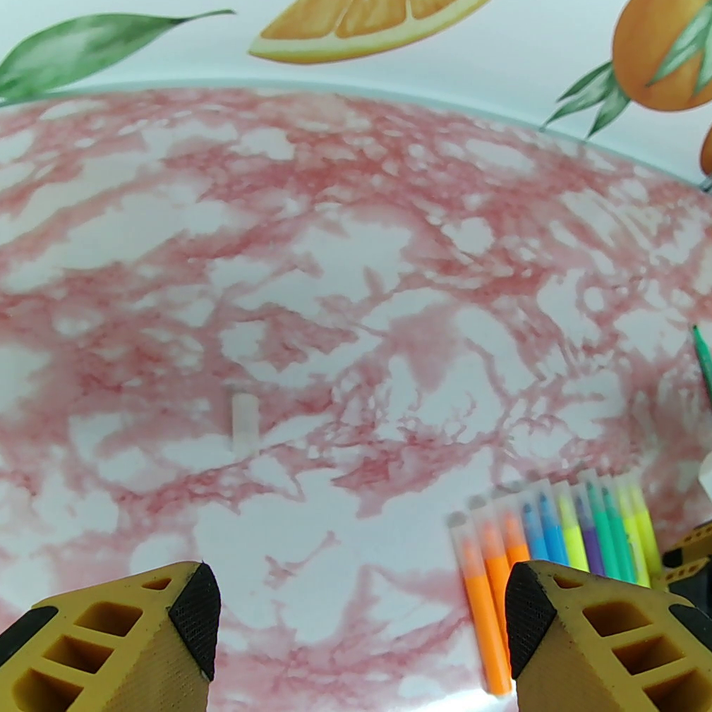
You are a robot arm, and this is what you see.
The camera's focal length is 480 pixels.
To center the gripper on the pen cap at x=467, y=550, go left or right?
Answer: Right.
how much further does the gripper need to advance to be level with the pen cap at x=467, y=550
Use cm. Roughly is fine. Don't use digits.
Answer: Thirteen centimetres.
